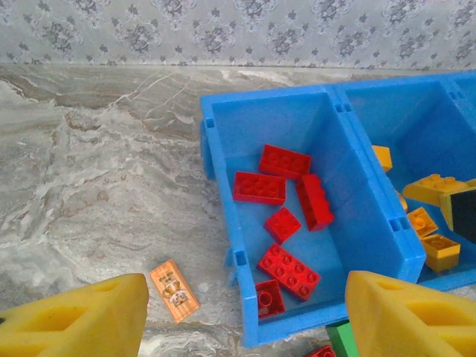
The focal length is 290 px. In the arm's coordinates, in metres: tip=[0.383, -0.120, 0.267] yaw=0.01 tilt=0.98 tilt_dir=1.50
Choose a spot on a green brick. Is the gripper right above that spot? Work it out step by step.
Green brick: pixel (339, 332)
Where the gripper would land: (216, 330)
Gap right in the image ≈ 0.121 m
Gap up in the image ≈ -0.003 m
Image right, in the arm's axes = (cos(yaw), sin(yaw)) = (cos(0.01), sin(0.01)) = (1.000, 0.010)
Image up, in the arm's axes = (-sin(yaw), cos(yaw)) = (-0.010, 1.000)
Move = gap right × image right + gap up × image up = 0.121 × (1.000, 0.010) + (-0.003) × (-0.010, 1.000) = (0.121, -0.002) m
New position = tip + move = (0.383, -0.120) + (0.121, -0.002) = (0.504, -0.122) m
Length of the move = √(0.121² + (-0.002)²) = 0.121 m
Lined up (within 0.02 m)? 0.121 ≥ 0.02, so no
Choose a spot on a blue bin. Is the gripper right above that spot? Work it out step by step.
Blue bin: pixel (422, 117)
Where the gripper would land: (216, 330)
Gap right in the image ≈ 0.258 m
Gap up in the image ≈ 0.252 m
Image right, in the arm's axes = (cos(yaw), sin(yaw)) = (cos(0.01), sin(0.01)) = (1.000, 0.010)
Image up, in the arm's axes = (-sin(yaw), cos(yaw)) = (-0.010, 1.000)
Move = gap right × image right + gap up × image up = 0.258 × (1.000, 0.010) + 0.252 × (-0.010, 1.000) = (0.255, 0.255) m
New position = tip + move = (0.383, -0.120) + (0.255, 0.255) = (0.638, 0.135) m
Length of the move = √(0.255² + 0.255²) = 0.361 m
Lined up (within 0.02 m)? 0.361 ≥ 0.02, so no
